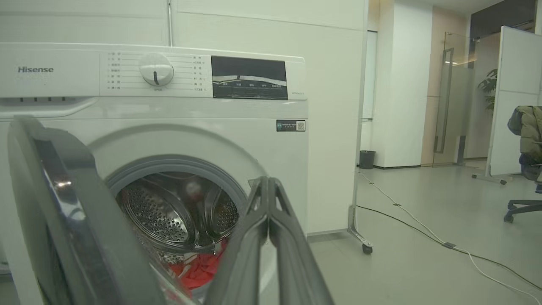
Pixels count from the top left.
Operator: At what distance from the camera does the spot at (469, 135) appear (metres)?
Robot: 2.976
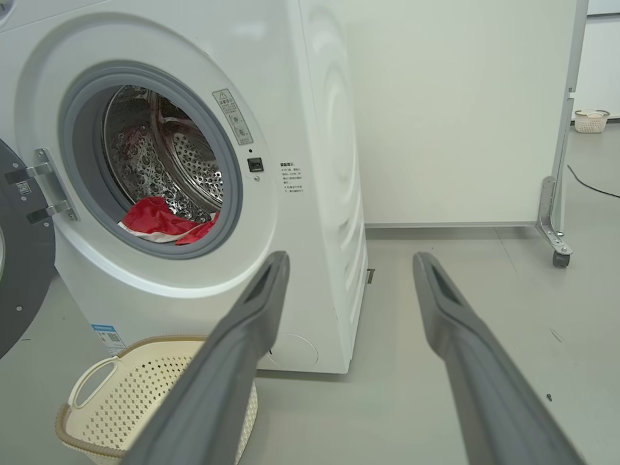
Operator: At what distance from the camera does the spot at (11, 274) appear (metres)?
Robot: 0.493
